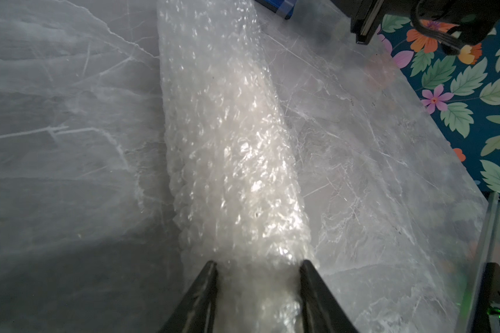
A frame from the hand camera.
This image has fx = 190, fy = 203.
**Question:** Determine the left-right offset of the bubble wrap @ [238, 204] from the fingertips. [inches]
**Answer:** Left: 0.4 in

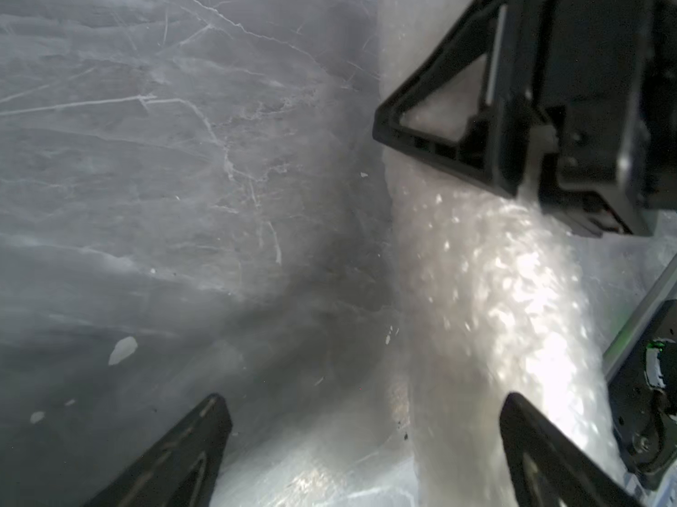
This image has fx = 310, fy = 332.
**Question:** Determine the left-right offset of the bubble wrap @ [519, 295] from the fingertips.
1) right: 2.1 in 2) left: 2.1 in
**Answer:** 1)

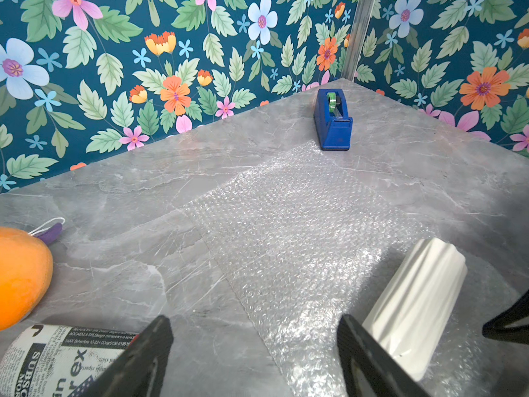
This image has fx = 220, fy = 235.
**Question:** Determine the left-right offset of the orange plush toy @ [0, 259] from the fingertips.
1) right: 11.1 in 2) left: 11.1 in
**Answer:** 2)

